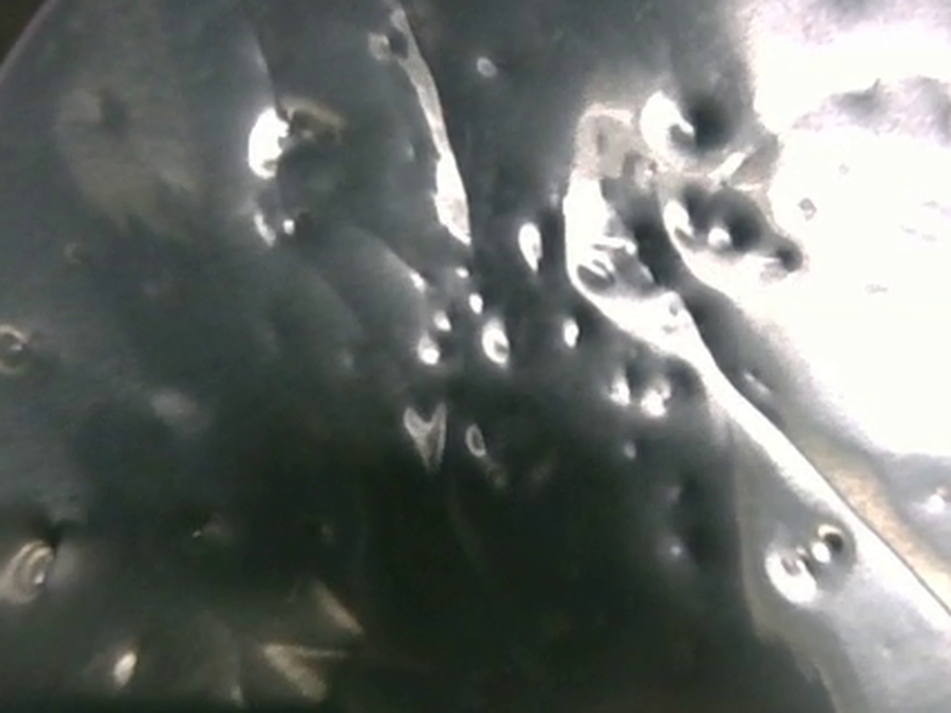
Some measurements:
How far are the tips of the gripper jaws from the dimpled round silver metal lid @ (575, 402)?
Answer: About 0.098 meters straight-line.
